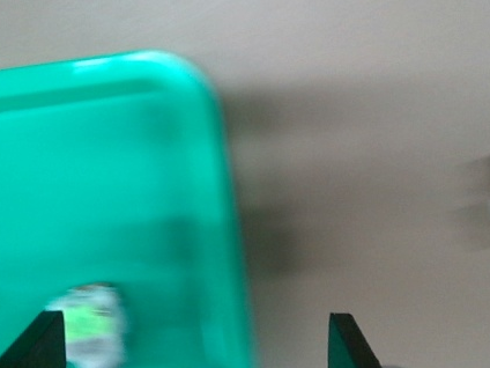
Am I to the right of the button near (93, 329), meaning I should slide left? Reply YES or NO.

YES

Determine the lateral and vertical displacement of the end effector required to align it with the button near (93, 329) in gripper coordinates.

Shift 2.9 inches to the left and 2.3 inches down.

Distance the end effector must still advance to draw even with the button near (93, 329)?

It's 4.3 inches.

